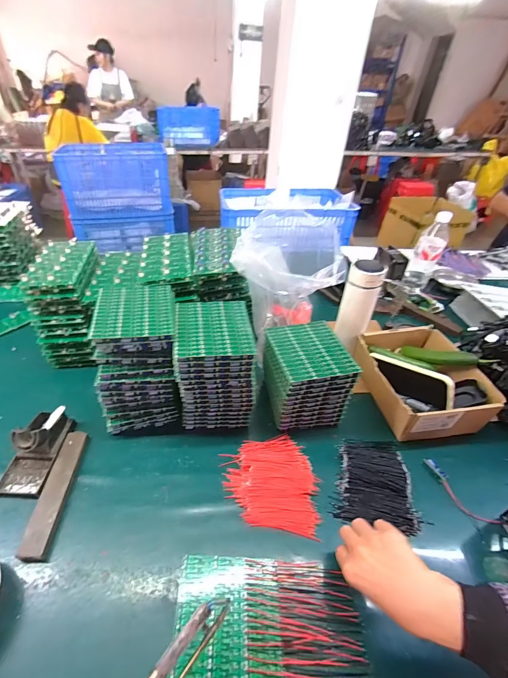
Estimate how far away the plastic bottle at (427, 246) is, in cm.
89.1
